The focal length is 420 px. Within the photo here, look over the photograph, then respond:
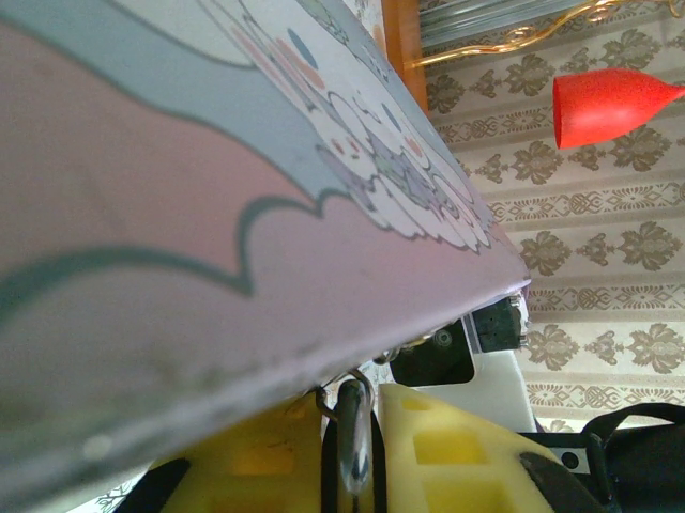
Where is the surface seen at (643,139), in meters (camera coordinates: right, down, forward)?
(0.419, -0.166, 0.581)

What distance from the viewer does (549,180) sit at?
24.72 inches

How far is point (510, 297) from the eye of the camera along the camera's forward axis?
183 mm

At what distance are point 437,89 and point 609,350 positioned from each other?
488 millimetres

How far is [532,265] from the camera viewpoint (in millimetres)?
629

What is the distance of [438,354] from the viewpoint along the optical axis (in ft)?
0.613

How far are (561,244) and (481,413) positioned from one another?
0.509 metres

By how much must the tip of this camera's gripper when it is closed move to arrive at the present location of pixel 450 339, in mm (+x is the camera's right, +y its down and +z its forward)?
(44, 2, 91)

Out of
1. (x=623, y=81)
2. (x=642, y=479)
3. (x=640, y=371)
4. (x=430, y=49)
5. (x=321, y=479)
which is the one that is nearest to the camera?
(x=321, y=479)

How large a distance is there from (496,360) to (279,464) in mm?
143

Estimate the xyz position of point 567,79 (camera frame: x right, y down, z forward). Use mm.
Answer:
(247, -199, 461)

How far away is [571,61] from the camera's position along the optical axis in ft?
2.050

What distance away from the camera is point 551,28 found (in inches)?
18.30

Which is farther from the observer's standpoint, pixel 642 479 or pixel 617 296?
pixel 617 296

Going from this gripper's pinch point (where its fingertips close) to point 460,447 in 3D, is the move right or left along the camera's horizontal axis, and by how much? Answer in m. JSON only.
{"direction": "right", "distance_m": 0.018}

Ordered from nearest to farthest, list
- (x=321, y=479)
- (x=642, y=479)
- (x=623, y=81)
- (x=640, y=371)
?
(x=321, y=479) → (x=642, y=479) → (x=623, y=81) → (x=640, y=371)

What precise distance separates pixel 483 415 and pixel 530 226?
0.513 metres

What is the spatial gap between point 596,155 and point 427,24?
1.142 feet

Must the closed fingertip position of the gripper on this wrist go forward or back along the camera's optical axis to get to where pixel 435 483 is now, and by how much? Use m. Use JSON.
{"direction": "back", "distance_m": 0.036}

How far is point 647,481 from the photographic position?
19.1 cm

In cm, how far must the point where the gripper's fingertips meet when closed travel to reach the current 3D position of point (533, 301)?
60.2

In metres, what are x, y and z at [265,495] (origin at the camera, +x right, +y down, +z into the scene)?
(-0.011, 0.034, 0.059)

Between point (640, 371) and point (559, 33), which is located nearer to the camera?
point (640, 371)

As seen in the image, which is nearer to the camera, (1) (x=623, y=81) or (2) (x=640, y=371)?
(1) (x=623, y=81)

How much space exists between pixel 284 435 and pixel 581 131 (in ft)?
1.650

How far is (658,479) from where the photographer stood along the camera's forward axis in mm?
190

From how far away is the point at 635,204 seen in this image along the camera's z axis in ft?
1.905
